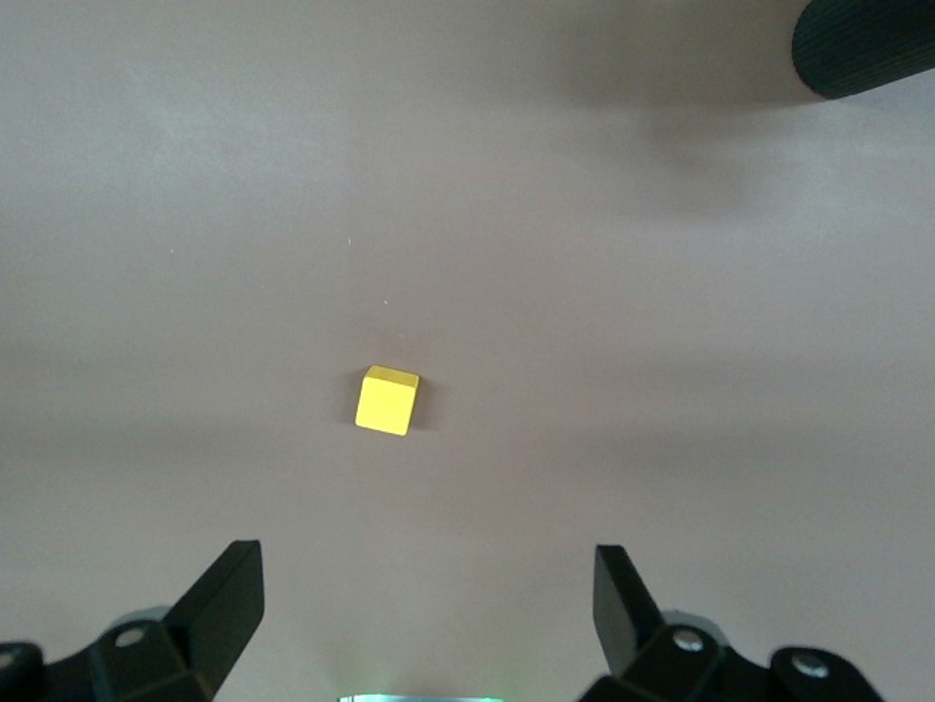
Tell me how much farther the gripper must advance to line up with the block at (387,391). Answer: 14.5 inches
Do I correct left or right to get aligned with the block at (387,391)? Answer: Left
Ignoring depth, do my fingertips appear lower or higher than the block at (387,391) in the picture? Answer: Lower
